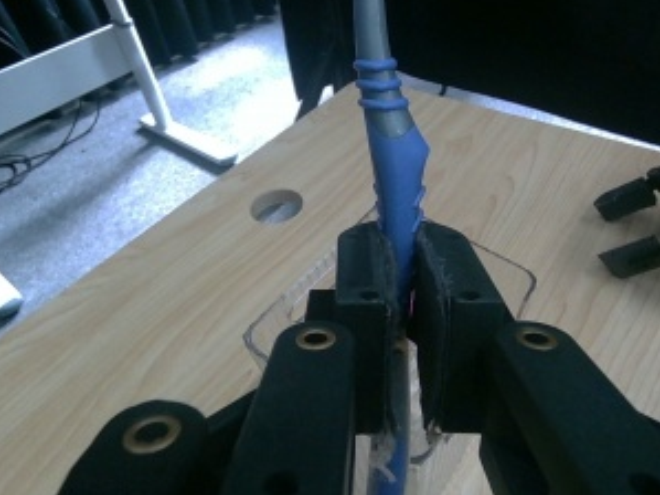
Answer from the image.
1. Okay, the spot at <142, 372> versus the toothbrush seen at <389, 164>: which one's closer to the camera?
toothbrush seen at <389, 164>
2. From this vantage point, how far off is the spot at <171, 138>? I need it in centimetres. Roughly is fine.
170
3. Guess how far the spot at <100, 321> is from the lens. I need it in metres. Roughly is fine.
0.38
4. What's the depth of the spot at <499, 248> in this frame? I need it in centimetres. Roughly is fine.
38
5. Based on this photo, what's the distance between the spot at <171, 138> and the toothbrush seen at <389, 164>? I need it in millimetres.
1742
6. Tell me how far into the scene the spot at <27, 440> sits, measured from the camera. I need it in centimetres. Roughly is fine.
32
